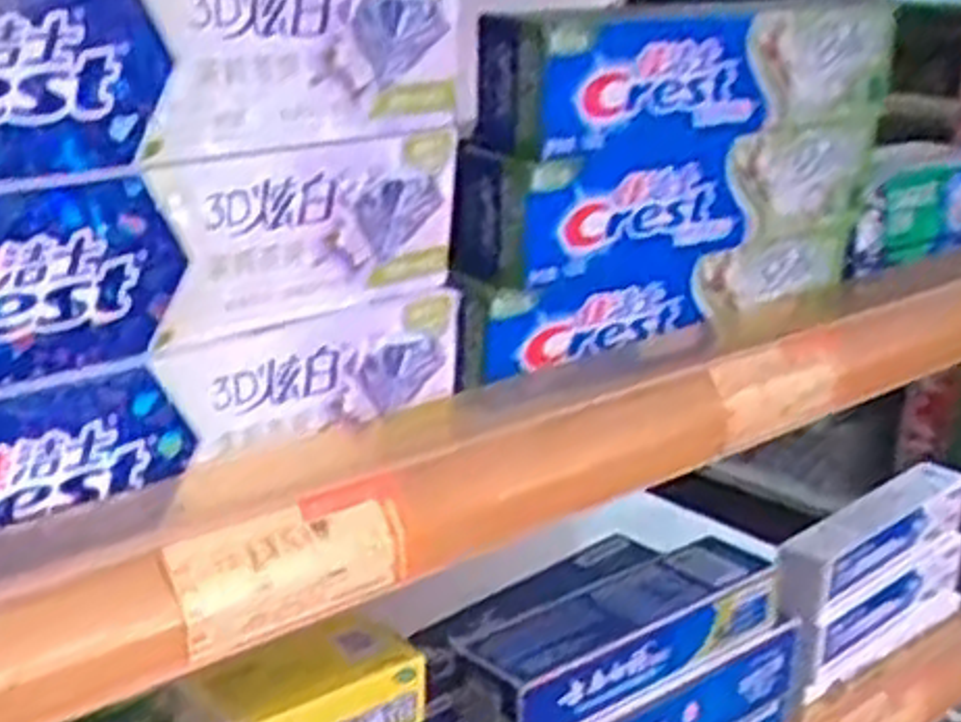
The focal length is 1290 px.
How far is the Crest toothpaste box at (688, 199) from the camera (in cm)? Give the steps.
Edges: (453, 219), (860, 188)
Real size ≈ 16.6 cm
Apparent size = √((860 − 453)² + (219 − 188)²) = 408 px
Distance = focal length × real size / apparent size = 1290 × 16.6 / 408 = 52.5 cm
